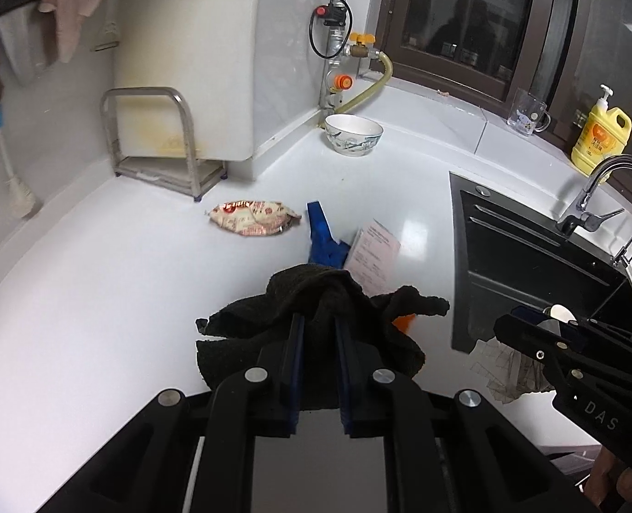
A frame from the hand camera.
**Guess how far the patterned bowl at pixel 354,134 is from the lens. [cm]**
Around 46.9 centimetres.

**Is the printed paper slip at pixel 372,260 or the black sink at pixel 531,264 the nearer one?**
The printed paper slip.

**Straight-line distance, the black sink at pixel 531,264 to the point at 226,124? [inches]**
Around 21.1 inches.

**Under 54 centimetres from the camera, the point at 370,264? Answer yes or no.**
Yes.

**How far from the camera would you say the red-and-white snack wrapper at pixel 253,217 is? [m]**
Around 0.338 metres.

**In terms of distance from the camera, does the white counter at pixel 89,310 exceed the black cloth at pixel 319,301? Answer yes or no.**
Yes.

